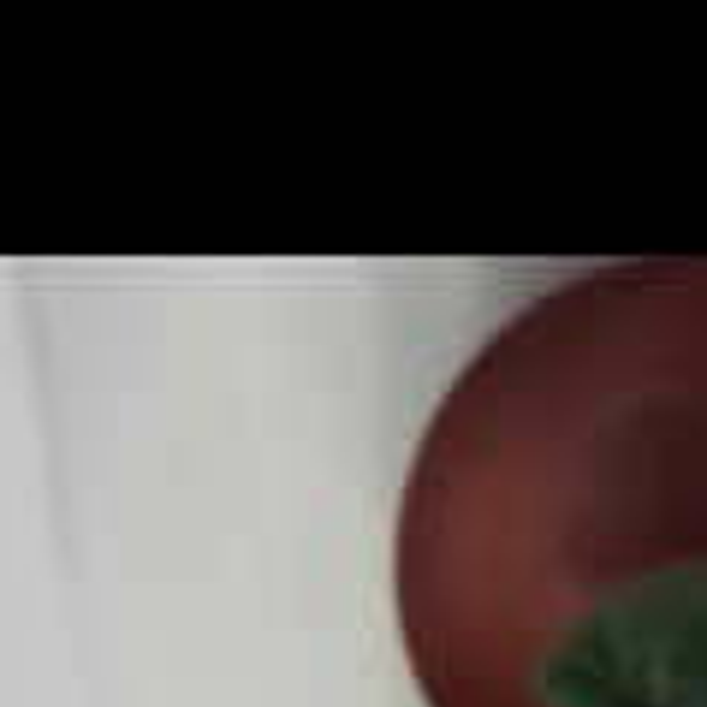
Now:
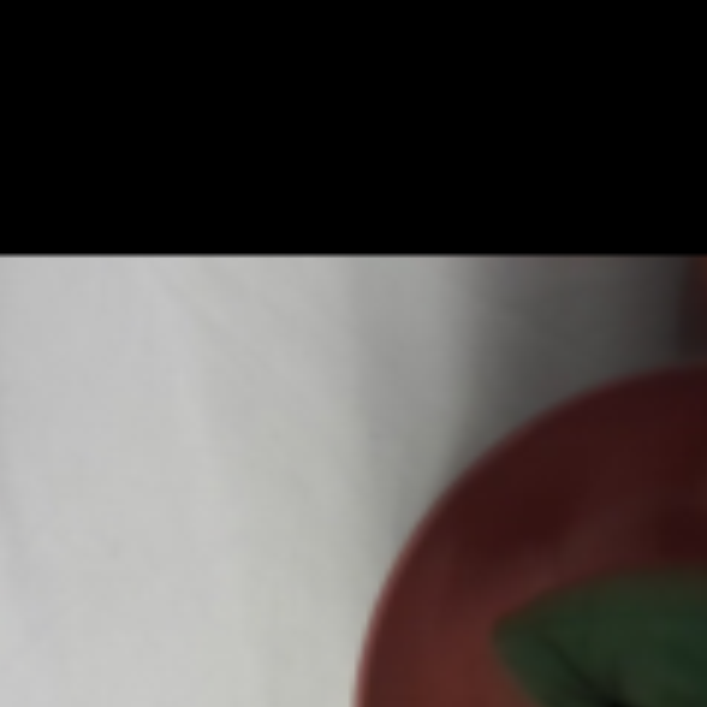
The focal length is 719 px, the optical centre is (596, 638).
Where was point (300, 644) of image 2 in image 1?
[337, 518]
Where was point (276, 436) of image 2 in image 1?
[328, 334]
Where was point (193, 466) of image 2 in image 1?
[256, 357]
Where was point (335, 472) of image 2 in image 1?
[376, 367]
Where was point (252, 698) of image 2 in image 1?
[293, 565]
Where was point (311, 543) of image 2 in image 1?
[352, 429]
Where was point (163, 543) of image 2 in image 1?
[226, 424]
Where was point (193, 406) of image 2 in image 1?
[259, 306]
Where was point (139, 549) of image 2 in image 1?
[205, 428]
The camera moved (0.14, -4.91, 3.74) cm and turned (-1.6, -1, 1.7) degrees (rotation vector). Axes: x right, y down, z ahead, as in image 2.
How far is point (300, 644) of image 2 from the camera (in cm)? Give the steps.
Match in image 1: (337, 518)
Lens distortion: small
Corrected for the turn = (337, 518) rotated by (1.6, 1, -1.7) degrees = (346, 506)
Disparity in y = 506 - 644 = -138 px
Pixels from centre = 506 - 638 = -132 px
Depth = (focal length * move down - pixels from centre * move ahead) / disparity = (719 * (-4.91) - (-132) * 3.74) / (-138) = (-3530.29 - (-493.68)) / (-138) = -3036.61 / (-138) = 22.0 cm
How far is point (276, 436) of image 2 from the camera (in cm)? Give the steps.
Match in image 1: (328, 334)
Lens distortion: small
Corrected for the turn = (328, 334) rotated by (1.6, 1, -1.7) degrees = (330, 320)
Disparity in y = 320 - 436 = -116 px
Pixels from centre = 320 - 638 = -318 px
Depth = (focal length * move down - pixels from centre * move ahead) / disparity = (719 * (-4.91) - (-318) * 3.74) / (-116) = (-3530.29 - (-1189.32)) / (-116) = -2340.97 / (-116) = 20.2 cm
